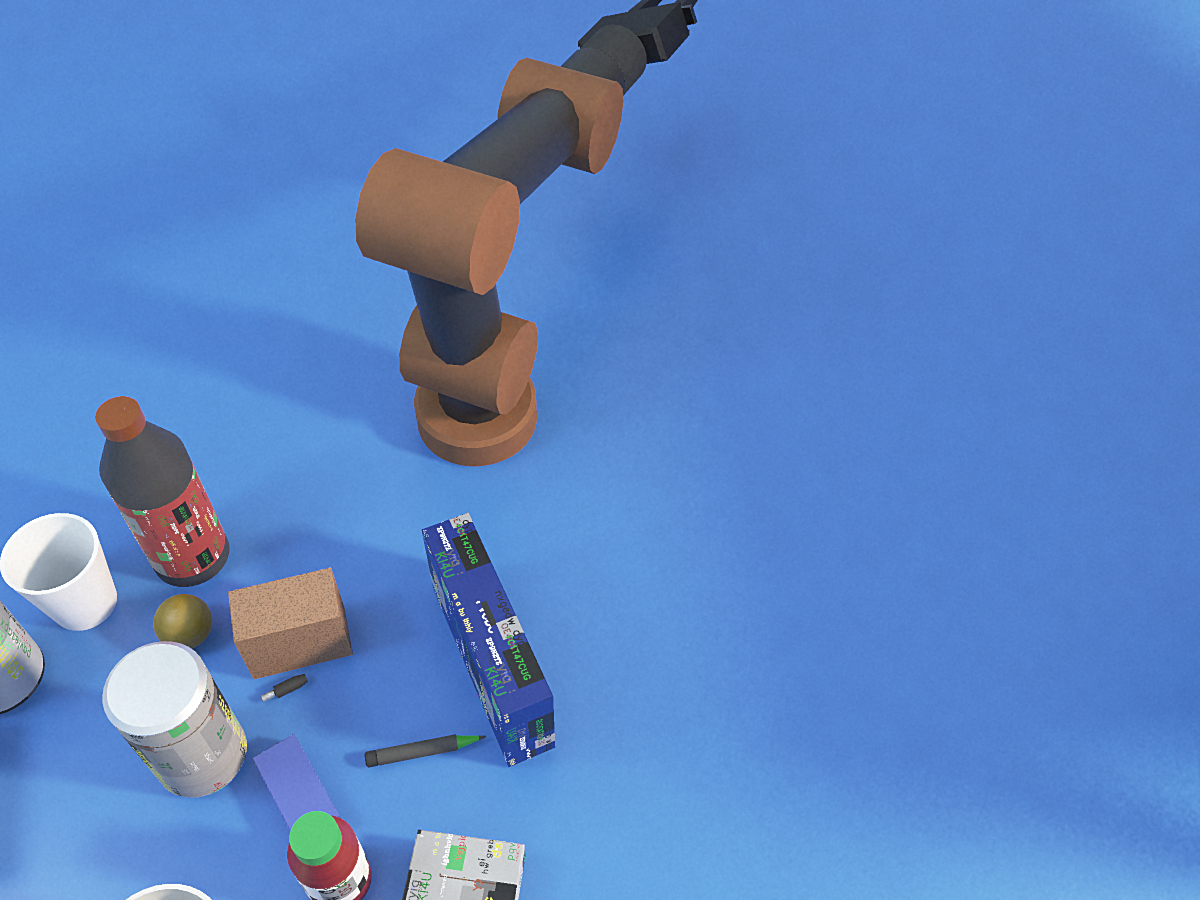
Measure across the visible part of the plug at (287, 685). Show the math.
Real size ≈ 3.5 cm
Endpoints: (261, 699), (305, 677)
Apparent size = sqrt((305 - 261)^2 + (699 - 677)^2) = 49 px
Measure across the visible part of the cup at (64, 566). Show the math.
Real size ≈ 8.9 cm
Endpoints: (18, 530), (114, 604)
Apparent size = sqrt((114 - 18)^2 + (604 - 530)^2) = 121 px
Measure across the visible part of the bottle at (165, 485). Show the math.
Real size ≈ 6.0 cm
Endpoints: (118, 509), (195, 471)
Apparent size = sqrt((195 - 118)^2 + (509 - 471)^2) = 86 px
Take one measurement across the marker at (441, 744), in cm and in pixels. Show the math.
Real size ≈ 8.8 cm
Endpoints: (365, 760), (485, 736)
Apparent size = sqrt((485 - 365)^2 + (760 - 736)^2) = 122 px
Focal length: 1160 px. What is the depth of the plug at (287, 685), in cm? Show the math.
Distance = focal length * real size / apparent size = 1160 * 3.5 / 49 = 82.9 cm
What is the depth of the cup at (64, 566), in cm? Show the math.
Distance = focal length * real size / apparent size = 1160 * 8.9 / 121 = 85.3 cm
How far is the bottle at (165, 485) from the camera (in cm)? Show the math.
Distance = focal length * real size / apparent size = 1160 * 6.0 / 86 = 80.9 cm
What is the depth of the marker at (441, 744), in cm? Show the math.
Distance = focal length * real size / apparent size = 1160 * 8.8 / 122 = 83.7 cm
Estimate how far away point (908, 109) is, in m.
1.30
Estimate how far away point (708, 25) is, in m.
1.39
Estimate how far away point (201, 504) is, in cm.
88.1
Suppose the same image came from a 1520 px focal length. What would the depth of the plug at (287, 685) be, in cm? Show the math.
Distance = focal length * real size / apparent size = 1520 * 3.5 / 49 = 108.6 cm
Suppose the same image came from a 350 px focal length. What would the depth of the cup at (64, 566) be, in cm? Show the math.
Distance = focal length * real size / apparent size = 350 * 8.9 / 121 = 25.7 cm
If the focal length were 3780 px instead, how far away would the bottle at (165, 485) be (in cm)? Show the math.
Distance = focal length * real size / apparent size = 3780 * 6.0 / 86 = 263.7 cm
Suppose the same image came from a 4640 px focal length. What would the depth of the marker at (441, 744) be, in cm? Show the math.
Distance = focal length * real size / apparent size = 4640 * 8.8 / 122 = 334.7 cm
